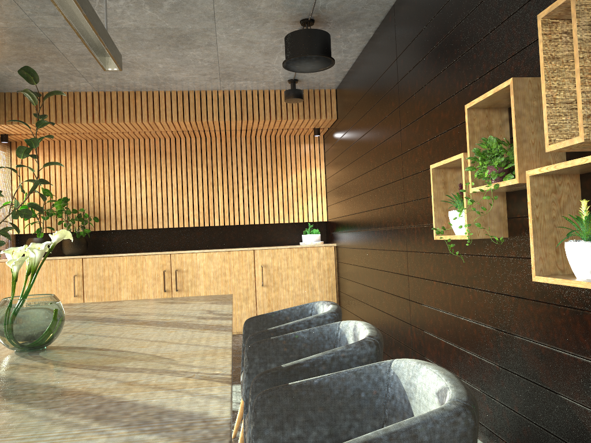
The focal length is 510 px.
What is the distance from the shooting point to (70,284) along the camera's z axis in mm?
7306

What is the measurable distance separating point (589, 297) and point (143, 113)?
609 centimetres

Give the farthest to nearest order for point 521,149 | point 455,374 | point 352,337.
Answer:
point 455,374 > point 352,337 > point 521,149

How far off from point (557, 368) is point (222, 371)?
5.62ft

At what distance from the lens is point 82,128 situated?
7186 millimetres

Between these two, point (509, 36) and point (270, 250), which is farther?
point (270, 250)

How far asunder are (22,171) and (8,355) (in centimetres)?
652

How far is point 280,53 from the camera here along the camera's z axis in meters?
5.83

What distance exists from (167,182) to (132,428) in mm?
7138

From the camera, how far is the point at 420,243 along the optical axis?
14.0ft

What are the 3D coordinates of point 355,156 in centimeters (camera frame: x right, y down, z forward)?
(74, -81, 638)

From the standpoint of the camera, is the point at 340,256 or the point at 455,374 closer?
the point at 455,374

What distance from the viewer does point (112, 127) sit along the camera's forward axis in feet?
23.6

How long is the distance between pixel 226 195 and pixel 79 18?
496cm

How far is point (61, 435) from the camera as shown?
1.24 m

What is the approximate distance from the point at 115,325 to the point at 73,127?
5.05 meters

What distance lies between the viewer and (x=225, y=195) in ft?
27.0

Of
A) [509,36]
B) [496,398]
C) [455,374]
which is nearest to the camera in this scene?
[509,36]

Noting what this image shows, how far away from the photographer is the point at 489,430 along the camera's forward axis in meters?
3.23

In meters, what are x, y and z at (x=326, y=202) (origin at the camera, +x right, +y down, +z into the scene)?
(0.51, -0.32, 8.46)

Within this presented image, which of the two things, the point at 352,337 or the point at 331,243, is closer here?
the point at 352,337

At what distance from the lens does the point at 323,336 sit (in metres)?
2.75

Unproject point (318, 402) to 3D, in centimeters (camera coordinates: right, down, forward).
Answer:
(8, 65, 185)
